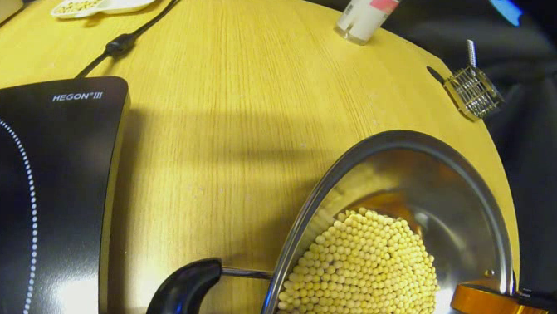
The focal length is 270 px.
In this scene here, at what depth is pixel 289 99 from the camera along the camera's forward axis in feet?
0.81

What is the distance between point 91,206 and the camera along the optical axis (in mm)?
106

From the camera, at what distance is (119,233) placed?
13.9 centimetres

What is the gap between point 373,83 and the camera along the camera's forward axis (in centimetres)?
32.6

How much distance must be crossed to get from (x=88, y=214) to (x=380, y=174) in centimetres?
17.3

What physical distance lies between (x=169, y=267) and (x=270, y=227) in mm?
75

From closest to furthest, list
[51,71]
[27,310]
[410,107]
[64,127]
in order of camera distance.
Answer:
1. [27,310]
2. [64,127]
3. [51,71]
4. [410,107]

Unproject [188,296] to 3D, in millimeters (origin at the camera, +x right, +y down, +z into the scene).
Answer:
(-34, 62, 86)

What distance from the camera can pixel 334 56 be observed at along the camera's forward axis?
0.33 metres

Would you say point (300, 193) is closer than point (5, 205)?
No

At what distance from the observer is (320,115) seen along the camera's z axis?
0.825 feet

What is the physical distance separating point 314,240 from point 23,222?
0.595 feet

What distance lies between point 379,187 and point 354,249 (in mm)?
53

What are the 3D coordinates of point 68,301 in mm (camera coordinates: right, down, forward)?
(-97, 74, 77)

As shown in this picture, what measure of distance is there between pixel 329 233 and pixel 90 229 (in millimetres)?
151

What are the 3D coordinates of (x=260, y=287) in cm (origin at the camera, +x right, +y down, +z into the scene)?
(-0.9, 9.5, 15.4)

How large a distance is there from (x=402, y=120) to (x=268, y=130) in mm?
190

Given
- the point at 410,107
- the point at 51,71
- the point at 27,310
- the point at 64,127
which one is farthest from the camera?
the point at 410,107

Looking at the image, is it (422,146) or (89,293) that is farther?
(422,146)

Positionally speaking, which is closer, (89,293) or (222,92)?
(89,293)

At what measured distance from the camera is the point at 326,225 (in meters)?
0.18

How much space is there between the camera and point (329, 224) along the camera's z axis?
0.18 metres

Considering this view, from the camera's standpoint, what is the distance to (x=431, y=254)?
20.0cm
